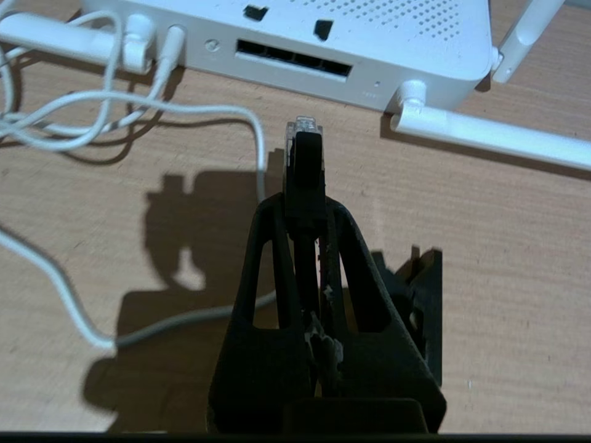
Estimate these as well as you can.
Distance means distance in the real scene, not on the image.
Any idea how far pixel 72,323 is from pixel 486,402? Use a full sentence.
A string stretched from pixel 72,323 to pixel 486,402 would measure 17.0 centimeters.
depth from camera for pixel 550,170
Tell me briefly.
The camera sees pixel 550,170 at a depth of 22.1 centimeters.
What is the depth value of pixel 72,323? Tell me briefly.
Pixel 72,323 sits 14.4 centimeters from the camera.
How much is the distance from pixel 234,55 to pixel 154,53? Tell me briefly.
Pixel 234,55 and pixel 154,53 sit about 3.9 centimeters from each other.
